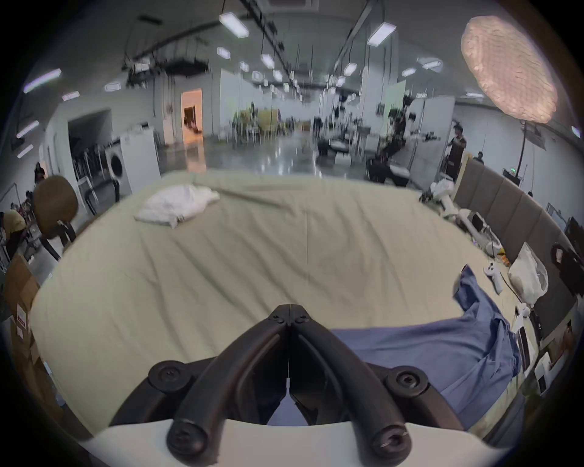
Input: Say the depth of pixel (246, 88). Roughly is fine. Reply in plain English.
Output: The z-distance from the camera to pixel (246, 88) is 469 cm.
Input: Which object, pixel (303, 317) or pixel (202, 228), has more distance to the camera? Reply in plain English.
Output: Out of pixel (303, 317) and pixel (202, 228), the one further from the camera is pixel (202, 228).
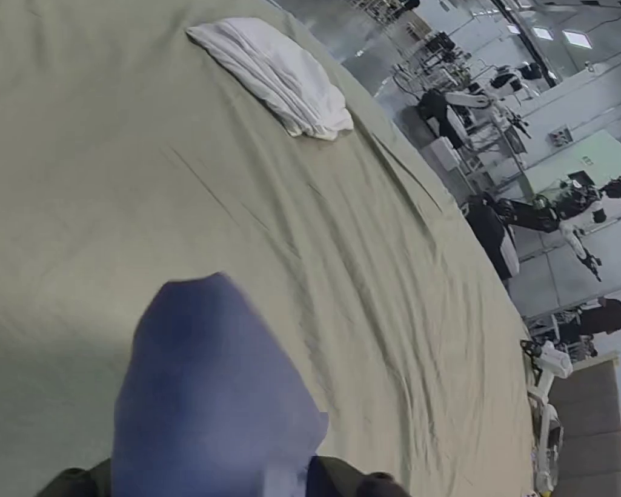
Input: Say the depth of pixel (151, 130). Roughly is fine. Reply in plain English.
Output: The z-distance from the camera to pixel (151, 130) is 30 cm.
Input: Which object, pixel (341, 151) or pixel (102, 148), has more distance to the camera? Reply in plain English.
Output: Out of pixel (341, 151) and pixel (102, 148), the one further from the camera is pixel (341, 151).
